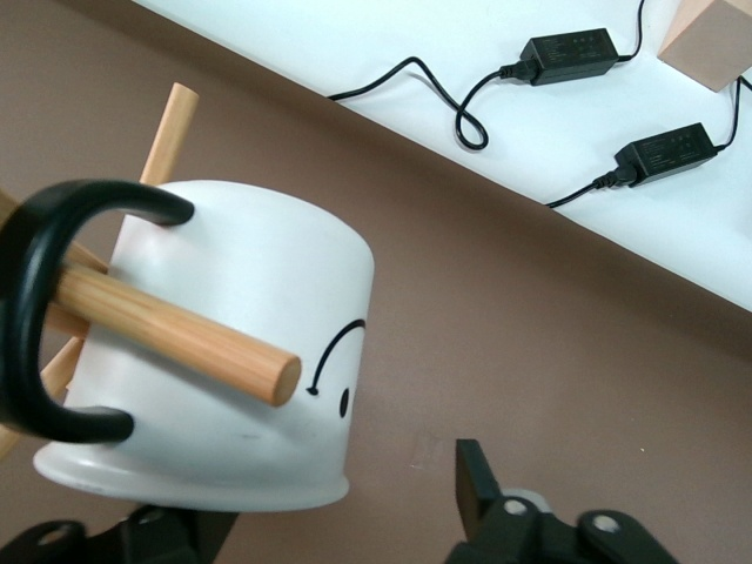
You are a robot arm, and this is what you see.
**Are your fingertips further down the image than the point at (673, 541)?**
No

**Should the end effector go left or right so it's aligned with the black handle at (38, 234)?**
Left

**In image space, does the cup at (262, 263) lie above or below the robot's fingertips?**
Above

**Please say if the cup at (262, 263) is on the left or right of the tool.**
Left

